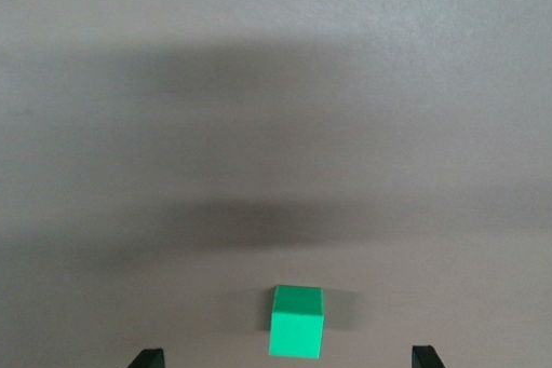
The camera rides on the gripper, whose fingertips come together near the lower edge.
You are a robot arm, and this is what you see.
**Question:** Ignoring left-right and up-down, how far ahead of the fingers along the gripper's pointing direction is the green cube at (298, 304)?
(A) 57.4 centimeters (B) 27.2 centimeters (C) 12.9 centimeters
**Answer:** (C)

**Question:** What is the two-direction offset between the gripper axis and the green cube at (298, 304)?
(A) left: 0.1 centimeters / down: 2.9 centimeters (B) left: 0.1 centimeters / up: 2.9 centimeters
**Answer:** (A)

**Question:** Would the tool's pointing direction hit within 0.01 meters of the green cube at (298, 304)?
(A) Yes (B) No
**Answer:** (B)

